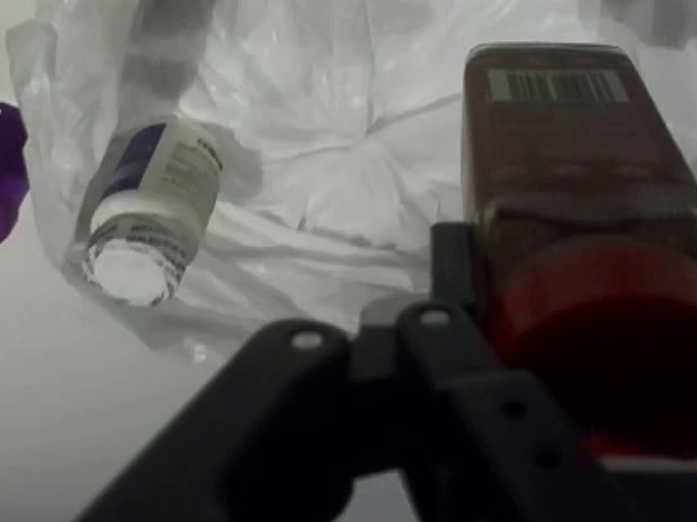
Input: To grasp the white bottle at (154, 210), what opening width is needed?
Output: 4.4 centimeters
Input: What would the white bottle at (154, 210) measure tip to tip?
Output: About 8.4 centimeters.
